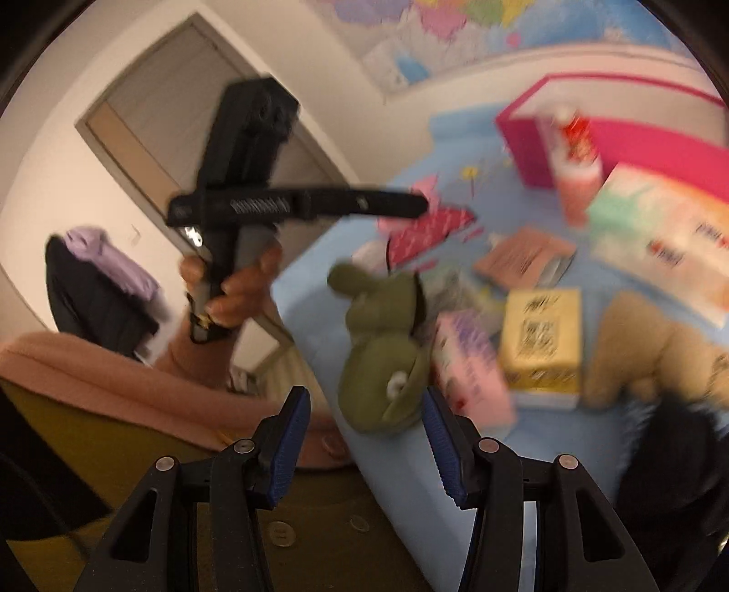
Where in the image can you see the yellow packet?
540,339
